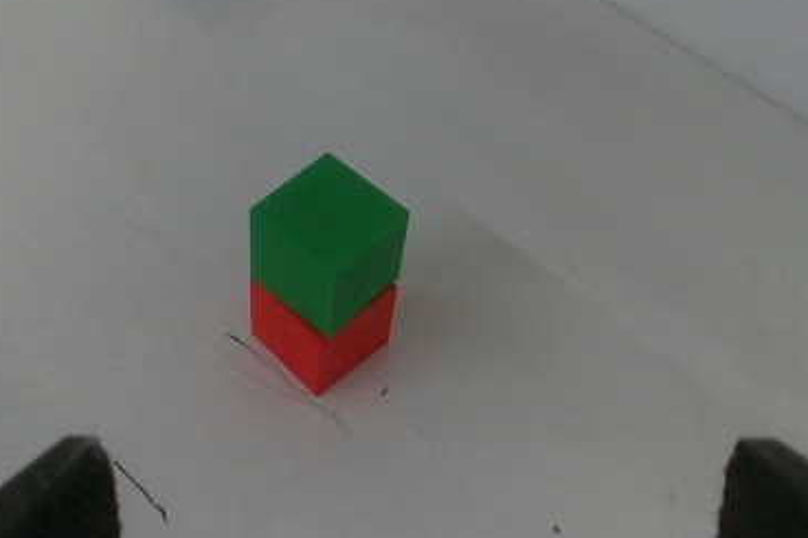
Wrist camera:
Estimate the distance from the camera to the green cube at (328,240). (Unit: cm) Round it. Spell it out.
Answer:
Forty-two centimetres
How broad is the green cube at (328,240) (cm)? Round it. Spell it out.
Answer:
Seven centimetres
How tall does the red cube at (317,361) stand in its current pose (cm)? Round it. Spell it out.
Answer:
Four centimetres
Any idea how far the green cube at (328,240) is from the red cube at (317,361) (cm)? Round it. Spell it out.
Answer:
Seven centimetres
